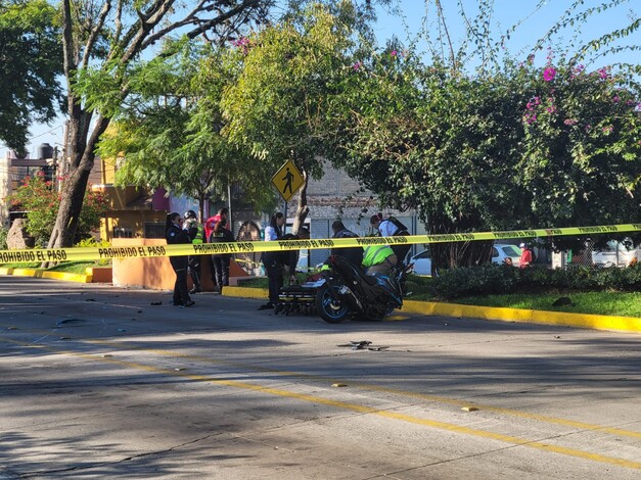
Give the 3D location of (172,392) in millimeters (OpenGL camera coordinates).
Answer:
(-1395, -1438, -8867)

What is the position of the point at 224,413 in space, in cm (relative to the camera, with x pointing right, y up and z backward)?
(-80, -145, -789)

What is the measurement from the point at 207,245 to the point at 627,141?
8040mm

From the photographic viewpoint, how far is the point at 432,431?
7.09 meters

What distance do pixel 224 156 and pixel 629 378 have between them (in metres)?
19.2

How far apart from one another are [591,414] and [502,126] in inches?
451

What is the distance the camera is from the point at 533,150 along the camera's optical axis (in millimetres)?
17500

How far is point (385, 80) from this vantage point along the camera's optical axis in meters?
19.7

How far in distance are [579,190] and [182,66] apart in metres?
15.2

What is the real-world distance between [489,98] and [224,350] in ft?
29.5

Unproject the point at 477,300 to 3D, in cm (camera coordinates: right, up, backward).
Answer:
(287, -111, -1717)

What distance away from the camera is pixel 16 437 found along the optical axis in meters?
7.09

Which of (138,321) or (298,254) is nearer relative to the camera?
(138,321)

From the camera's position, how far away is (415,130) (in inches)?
747

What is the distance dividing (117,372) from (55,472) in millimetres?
4016

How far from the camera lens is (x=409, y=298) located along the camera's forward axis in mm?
18359

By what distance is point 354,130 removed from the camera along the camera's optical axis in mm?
19688

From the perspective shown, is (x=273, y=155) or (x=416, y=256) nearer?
(x=273, y=155)

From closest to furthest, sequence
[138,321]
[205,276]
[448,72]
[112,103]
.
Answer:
[138,321] → [448,72] → [205,276] → [112,103]

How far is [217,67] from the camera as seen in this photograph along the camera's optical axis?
2591 cm

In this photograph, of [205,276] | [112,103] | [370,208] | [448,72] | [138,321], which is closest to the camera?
[138,321]

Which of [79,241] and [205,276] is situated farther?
[79,241]

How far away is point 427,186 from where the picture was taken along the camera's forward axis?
18.9 m
